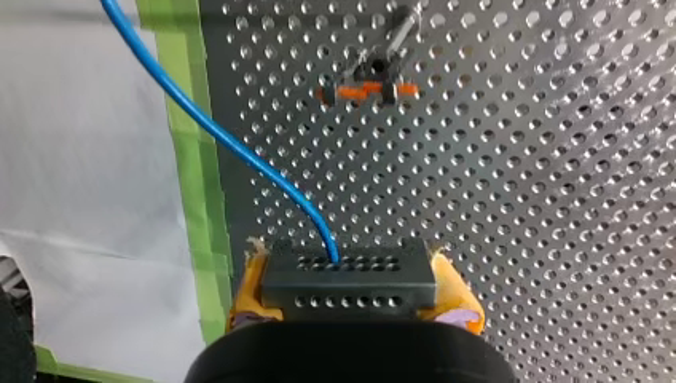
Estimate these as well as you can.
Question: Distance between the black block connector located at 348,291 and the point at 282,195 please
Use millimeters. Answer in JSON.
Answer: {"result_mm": 308}

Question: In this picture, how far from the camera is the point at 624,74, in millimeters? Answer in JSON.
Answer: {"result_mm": 311}

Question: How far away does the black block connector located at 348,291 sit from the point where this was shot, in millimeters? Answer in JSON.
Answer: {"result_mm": 117}

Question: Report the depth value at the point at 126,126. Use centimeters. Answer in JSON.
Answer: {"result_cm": 42.7}

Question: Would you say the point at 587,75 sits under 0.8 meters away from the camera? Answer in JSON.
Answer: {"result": true}

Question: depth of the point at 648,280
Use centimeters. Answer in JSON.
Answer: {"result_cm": 37.9}

